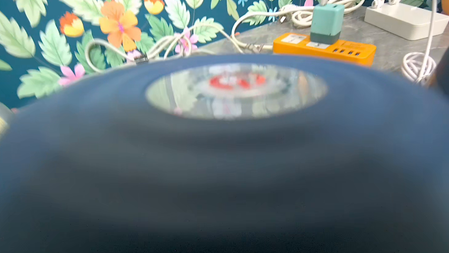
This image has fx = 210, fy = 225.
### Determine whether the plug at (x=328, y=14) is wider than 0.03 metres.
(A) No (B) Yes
B

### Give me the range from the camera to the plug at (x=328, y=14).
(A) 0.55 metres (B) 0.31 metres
B

